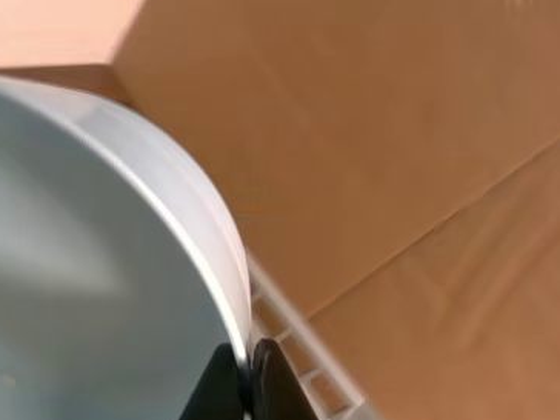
(1) Is the distance from the camera to pixel <393, 206> smaller than the distance from the camera to pixel <223, 391>? Answer yes or no.
Solution: no
(2) Could you check if pixel <94, 93> is closer to the camera than 400 millimetres? Answer yes or no.
Solution: no
(3) Where along the depth axis is pixel <517, 243>, counting from the camera?
Solution: 440 millimetres
(4) What's the depth of pixel <460, 213> in this frame?
Solution: 454 millimetres
